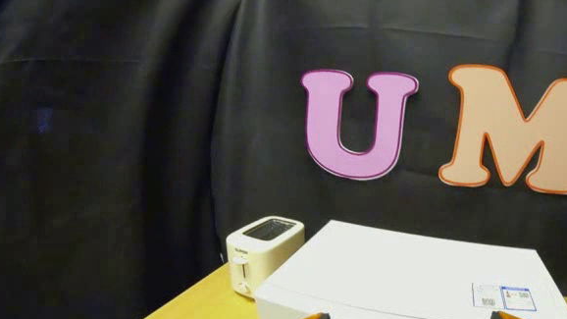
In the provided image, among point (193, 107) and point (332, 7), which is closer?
point (332, 7)

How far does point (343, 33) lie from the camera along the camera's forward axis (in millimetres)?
760

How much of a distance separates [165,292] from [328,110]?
751 millimetres

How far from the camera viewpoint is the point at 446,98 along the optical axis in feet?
2.024

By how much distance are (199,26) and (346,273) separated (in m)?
0.864

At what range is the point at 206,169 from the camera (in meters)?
0.977

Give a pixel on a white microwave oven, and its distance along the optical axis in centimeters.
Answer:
(404, 311), 28.8 centimeters

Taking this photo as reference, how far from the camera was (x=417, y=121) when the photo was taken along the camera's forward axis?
0.661 meters

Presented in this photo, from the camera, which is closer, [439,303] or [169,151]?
[439,303]

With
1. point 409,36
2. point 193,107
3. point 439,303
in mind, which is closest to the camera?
point 439,303

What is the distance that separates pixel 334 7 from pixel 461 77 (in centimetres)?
42.1

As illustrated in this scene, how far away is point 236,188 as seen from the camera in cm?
95.4

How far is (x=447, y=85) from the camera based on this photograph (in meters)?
0.613

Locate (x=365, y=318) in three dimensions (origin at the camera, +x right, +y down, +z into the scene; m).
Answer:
(0.073, 0.191, 0.287)

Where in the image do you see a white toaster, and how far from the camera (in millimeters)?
(263, 251), 650 millimeters

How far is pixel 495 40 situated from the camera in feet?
1.773

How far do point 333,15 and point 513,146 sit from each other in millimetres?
608

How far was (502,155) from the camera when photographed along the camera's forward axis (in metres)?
0.550

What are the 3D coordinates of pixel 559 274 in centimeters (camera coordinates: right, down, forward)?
(63.1, 32.3, 48.2)
